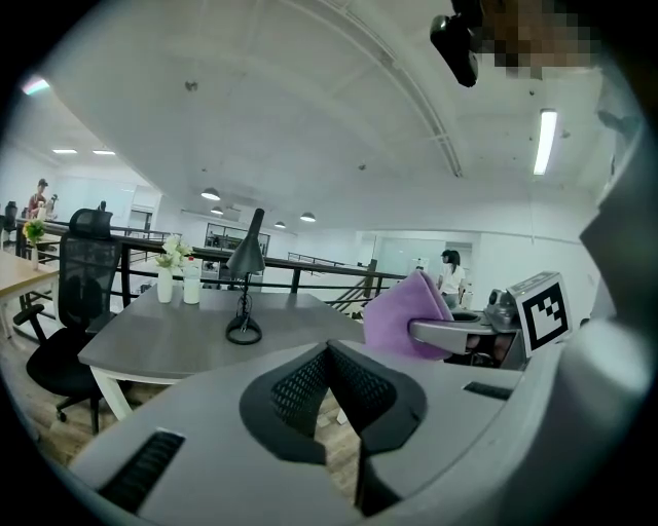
[request] Point (x=418, y=194): more than 4.5 meters from the lens or not?
(A) Yes
(B) No
[reply] (B)
[request] which is nearer, point (x=437, y=263) or point (x=354, y=161)
(A) point (x=437, y=263)
(B) point (x=354, y=161)
[reply] (B)
[request] Tell me how far into the scene point (x=417, y=188) sits, measured from the camera.
(A) 3.36 meters
(B) 5.57 meters
[reply] (A)
[request] Which of point (x=281, y=247) or point (x=398, y=160) is the shorter distance from the camera?
(A) point (x=398, y=160)
(B) point (x=281, y=247)
[reply] (A)
[request] How much is the distance from point (x=402, y=192) to point (x=398, y=160)?
(A) 0.53 meters
(B) 0.92 meters
(C) 0.18 meters
(D) 0.31 meters
[reply] (B)
